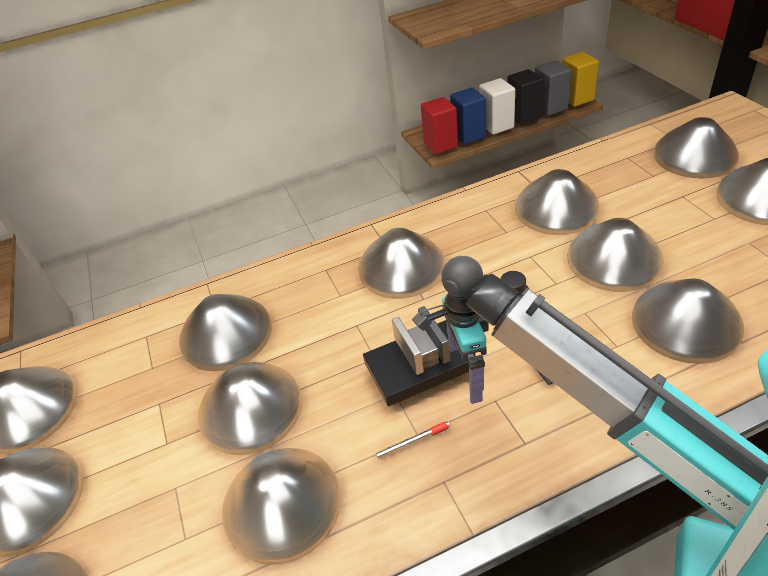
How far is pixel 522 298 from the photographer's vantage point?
1036 millimetres

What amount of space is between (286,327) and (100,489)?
600 millimetres

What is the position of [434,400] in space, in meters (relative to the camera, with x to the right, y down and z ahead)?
(0.122, 0.272, 1.496)

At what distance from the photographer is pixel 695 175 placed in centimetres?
198.0

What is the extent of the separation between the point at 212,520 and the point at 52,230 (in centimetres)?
265.7

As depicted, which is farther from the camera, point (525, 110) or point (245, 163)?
point (245, 163)

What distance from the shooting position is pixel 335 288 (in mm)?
1817

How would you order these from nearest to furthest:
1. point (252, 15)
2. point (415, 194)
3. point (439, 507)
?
point (439, 507)
point (252, 15)
point (415, 194)

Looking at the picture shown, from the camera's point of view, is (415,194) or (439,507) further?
(415,194)

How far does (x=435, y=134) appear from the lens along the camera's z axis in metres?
2.96

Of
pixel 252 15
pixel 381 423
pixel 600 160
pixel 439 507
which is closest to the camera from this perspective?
pixel 439 507

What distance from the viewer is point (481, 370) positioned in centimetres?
114.8

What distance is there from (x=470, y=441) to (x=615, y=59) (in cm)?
369.6

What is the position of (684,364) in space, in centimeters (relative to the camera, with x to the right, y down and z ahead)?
(72.0, 18.3, 148.6)

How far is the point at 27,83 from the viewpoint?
9.580 feet

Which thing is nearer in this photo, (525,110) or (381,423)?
(381,423)

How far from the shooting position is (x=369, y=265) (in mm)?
1780

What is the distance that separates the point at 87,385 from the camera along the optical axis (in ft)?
5.45

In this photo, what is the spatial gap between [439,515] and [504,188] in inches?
45.48

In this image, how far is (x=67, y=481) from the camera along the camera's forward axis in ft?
4.61

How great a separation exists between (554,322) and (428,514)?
0.53m

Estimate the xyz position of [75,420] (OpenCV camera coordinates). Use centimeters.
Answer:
(-78.7, 33.8, 158.0)

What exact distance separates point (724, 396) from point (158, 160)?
2987 millimetres
